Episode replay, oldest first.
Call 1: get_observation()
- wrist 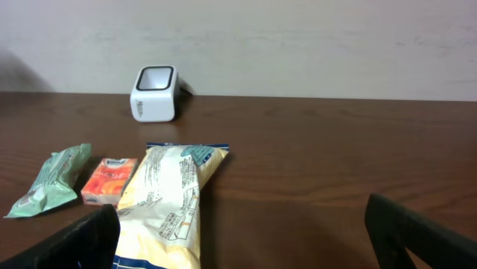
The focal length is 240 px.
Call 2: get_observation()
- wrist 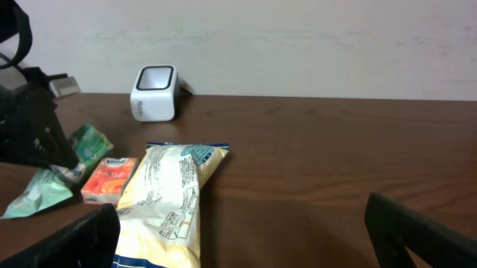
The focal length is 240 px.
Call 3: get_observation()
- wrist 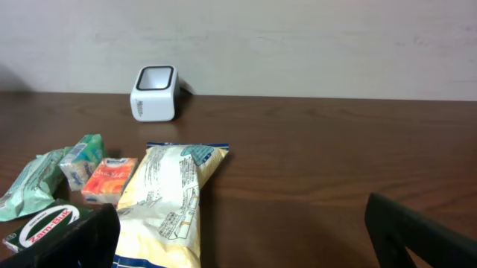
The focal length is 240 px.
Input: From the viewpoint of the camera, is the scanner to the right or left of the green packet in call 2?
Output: Right.
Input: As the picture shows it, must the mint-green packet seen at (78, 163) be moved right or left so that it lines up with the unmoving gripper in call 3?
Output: Right.
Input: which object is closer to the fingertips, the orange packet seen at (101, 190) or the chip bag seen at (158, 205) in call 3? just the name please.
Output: The chip bag.
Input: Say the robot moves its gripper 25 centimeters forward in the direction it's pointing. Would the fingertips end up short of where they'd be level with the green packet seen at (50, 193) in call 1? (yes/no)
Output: No.
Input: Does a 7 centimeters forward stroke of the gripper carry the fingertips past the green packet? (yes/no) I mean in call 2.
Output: No.
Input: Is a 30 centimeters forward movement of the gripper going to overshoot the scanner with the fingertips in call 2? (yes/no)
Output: No.
